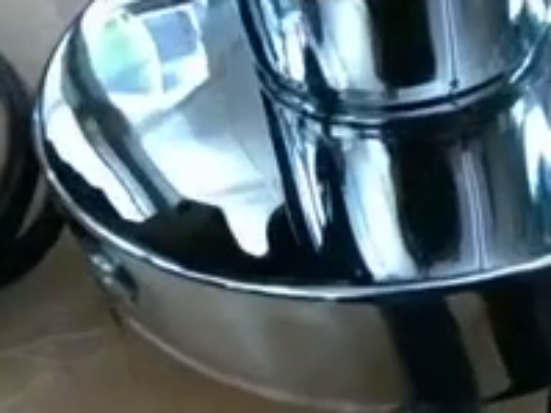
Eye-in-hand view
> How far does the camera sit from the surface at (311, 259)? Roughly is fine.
10 cm.
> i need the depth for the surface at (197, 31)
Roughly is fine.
13 cm.
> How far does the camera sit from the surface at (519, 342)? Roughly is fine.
10 cm.
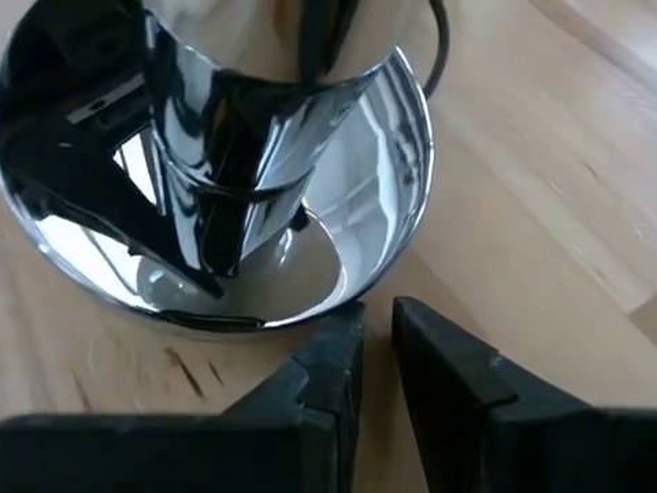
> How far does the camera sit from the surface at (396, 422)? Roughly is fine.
10 cm.
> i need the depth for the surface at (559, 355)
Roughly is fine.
11 cm.
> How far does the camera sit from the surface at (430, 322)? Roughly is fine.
9 cm.
